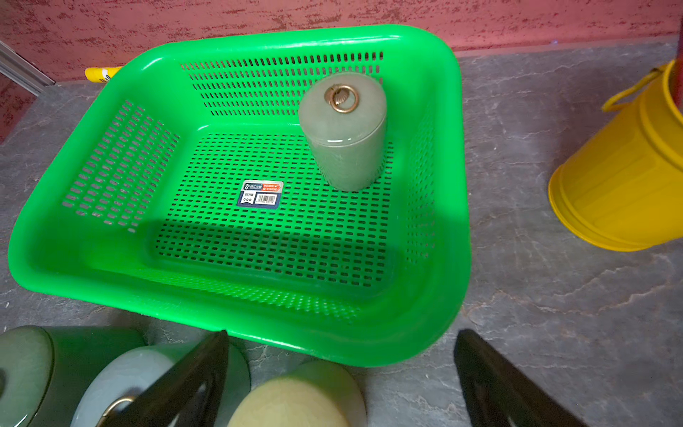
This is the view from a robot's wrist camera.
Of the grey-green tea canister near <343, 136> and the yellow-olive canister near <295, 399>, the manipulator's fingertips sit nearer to the yellow-olive canister.
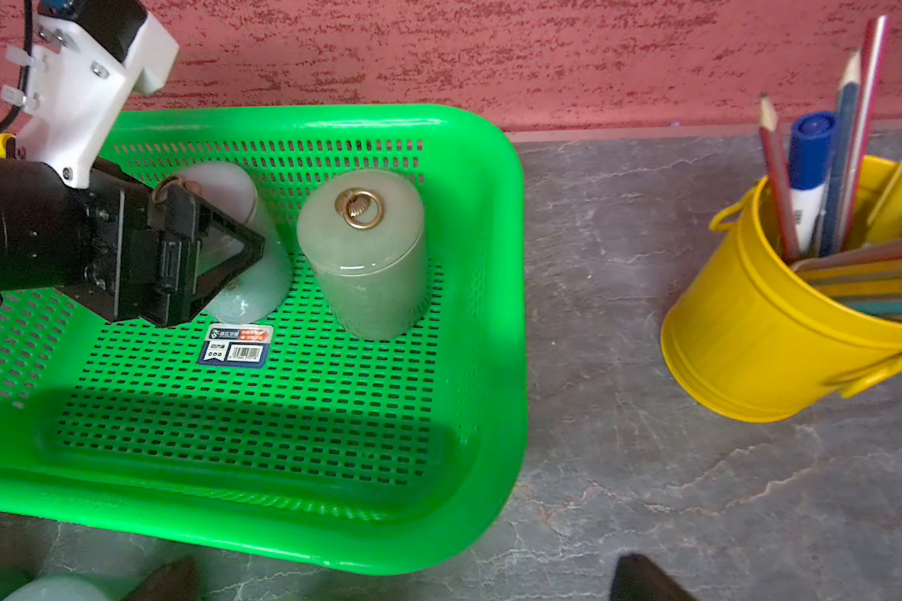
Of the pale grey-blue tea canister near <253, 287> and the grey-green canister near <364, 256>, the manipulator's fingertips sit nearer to the grey-green canister.
